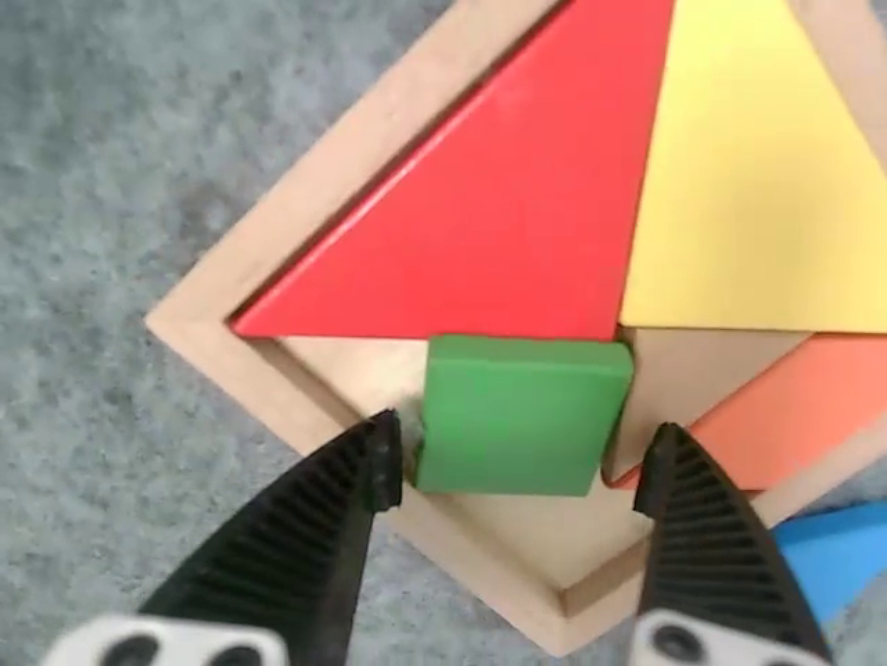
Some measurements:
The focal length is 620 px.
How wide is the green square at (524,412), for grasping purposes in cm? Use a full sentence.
The physical width of the green square at (524,412) comes out to 3.8 cm.
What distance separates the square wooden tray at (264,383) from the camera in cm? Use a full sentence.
From where the picture was taken, the square wooden tray at (264,383) is about 11.9 cm away.
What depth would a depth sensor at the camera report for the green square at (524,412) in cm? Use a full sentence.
Relative to the camera, the green square at (524,412) sits at a depth of 11.7 cm.
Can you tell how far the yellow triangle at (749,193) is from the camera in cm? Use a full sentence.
The depth of the yellow triangle at (749,193) is 10.8 cm.
